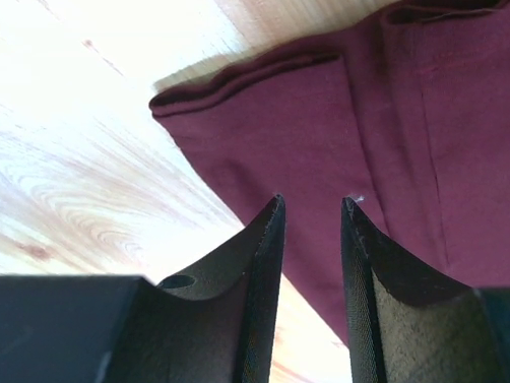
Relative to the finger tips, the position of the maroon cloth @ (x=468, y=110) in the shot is higher.
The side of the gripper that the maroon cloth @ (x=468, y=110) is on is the right.
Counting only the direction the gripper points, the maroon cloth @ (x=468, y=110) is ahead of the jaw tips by 4.0 centimetres.
